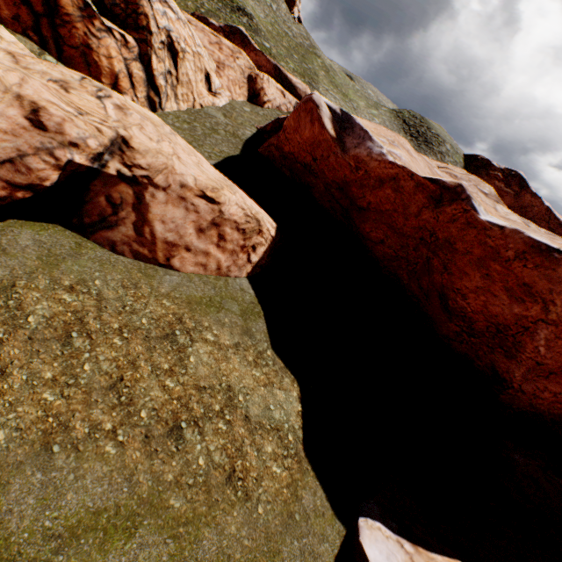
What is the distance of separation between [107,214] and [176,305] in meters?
4.36

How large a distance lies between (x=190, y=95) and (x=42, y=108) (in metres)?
14.8

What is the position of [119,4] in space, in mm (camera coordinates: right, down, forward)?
(-9524, -16324, 16609)

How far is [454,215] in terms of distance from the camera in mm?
13367

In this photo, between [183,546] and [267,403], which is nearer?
[183,546]

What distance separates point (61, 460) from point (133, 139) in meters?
10.9

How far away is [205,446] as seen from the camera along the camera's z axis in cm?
829

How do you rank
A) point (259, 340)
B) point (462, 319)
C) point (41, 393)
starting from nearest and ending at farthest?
point (41, 393) < point (259, 340) < point (462, 319)

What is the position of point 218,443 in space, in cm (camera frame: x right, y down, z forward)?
(-190, 492, 848)

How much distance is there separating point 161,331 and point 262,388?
4153 mm

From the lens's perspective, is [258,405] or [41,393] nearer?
[41,393]

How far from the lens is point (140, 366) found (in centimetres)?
884

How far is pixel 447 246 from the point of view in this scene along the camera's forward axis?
1402cm

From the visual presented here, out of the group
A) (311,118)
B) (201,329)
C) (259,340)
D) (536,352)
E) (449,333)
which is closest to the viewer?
(201,329)

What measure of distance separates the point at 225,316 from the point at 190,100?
61.6 ft

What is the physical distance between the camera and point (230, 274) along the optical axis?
1284cm

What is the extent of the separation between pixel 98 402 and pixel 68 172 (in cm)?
787

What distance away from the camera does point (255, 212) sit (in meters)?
13.6

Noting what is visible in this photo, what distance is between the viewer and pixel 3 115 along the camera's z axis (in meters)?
8.66

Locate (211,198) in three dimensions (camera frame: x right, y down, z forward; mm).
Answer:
(-3092, -3636, 12445)

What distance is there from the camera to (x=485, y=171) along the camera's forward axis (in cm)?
5103

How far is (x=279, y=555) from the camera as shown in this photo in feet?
24.6

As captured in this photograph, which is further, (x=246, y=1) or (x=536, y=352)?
(x=246, y=1)
